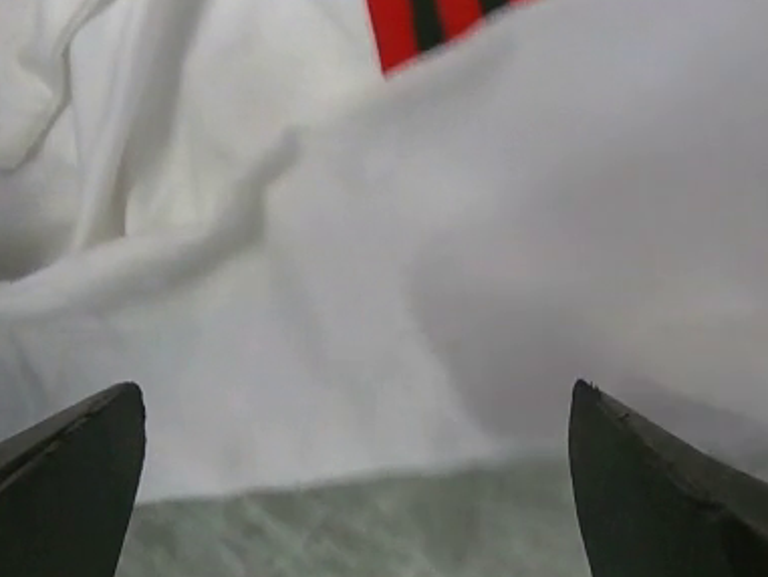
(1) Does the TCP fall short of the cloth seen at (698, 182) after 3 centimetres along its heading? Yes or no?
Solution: Yes.
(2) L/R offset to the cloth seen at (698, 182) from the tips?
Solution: 72 millimetres to the right.
